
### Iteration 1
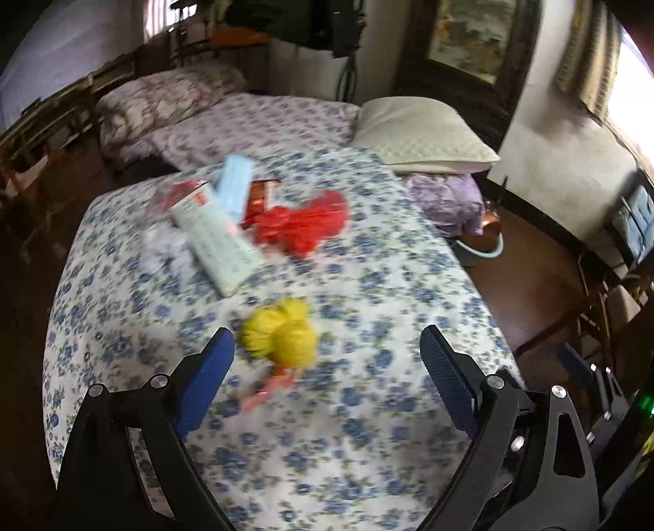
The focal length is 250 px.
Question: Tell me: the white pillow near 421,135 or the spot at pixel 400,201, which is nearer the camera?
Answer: The spot at pixel 400,201

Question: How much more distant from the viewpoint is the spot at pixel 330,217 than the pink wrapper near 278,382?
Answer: 74 millimeters

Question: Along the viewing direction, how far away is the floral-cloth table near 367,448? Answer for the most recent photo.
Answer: 139 millimeters

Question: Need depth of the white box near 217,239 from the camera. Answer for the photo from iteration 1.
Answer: 198 millimeters


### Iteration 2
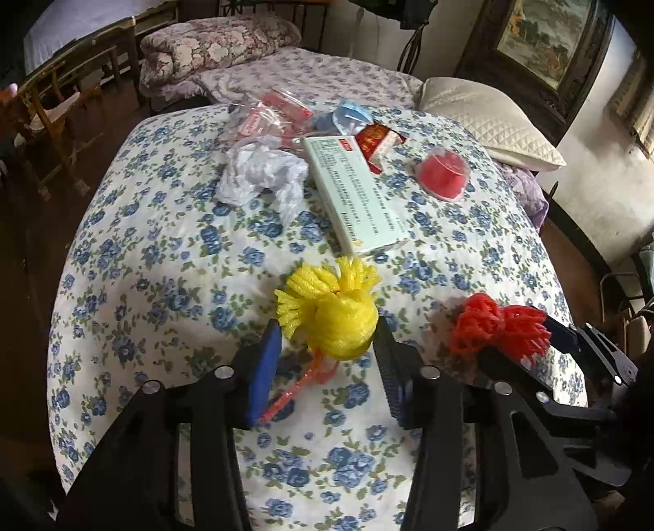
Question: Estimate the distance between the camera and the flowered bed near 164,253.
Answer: 148 millimeters

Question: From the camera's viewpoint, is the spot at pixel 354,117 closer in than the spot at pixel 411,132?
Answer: Yep

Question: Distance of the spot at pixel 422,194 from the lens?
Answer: 212 millimeters

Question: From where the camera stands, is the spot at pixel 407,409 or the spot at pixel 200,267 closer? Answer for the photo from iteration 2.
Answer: The spot at pixel 407,409

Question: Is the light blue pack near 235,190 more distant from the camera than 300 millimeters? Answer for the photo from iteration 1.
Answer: Nope

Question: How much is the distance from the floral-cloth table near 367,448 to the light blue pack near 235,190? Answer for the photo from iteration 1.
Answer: 253 millimeters

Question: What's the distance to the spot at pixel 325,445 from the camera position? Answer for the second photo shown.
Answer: 106 millimeters

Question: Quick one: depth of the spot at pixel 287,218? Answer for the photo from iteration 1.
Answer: 231 millimeters

